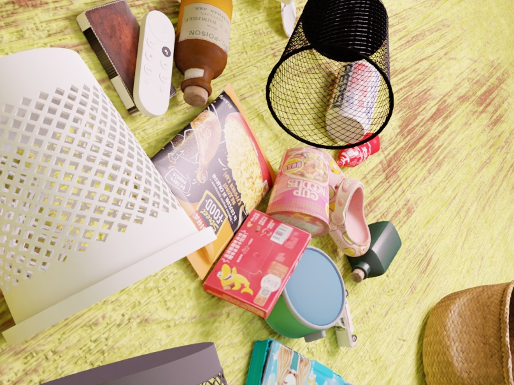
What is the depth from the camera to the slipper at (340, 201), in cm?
92.5
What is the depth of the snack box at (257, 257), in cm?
75.3
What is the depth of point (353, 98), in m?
0.980
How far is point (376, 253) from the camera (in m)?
0.968
